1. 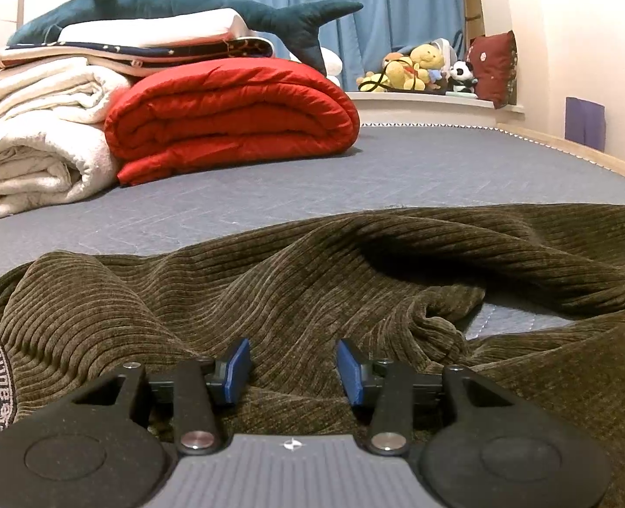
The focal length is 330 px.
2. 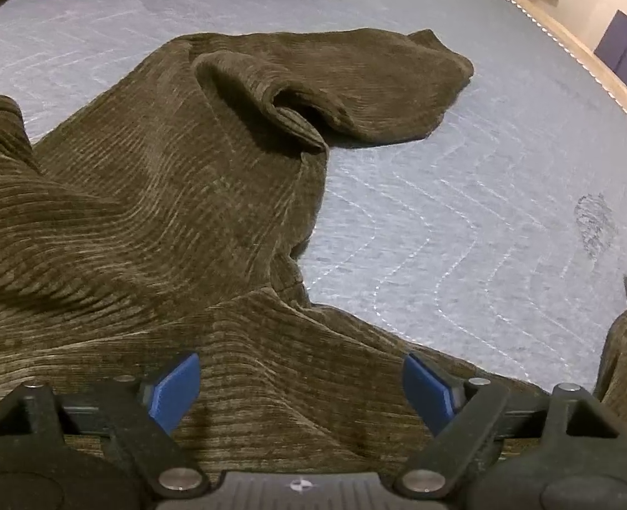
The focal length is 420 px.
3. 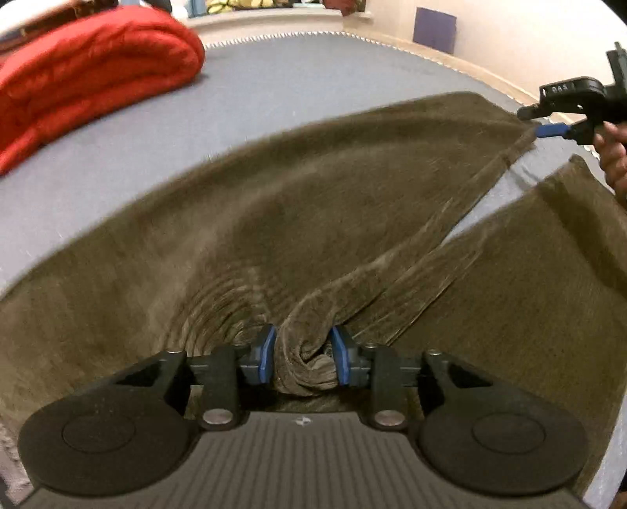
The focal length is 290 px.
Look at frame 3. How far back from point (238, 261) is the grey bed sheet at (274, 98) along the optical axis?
Approx. 9.9 inches.
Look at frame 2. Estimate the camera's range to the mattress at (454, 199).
Approx. 15.8 inches.
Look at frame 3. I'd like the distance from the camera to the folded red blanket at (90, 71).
Approx. 14.8 inches.
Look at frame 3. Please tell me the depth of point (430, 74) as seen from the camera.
Approx. 25.7 inches.
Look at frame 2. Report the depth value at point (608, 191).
Approx. 20.6 inches.
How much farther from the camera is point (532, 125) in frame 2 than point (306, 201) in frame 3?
12.7 inches.
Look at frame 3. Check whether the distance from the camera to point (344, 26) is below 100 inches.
Yes.
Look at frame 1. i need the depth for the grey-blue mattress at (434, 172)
Approx. 22.0 inches.
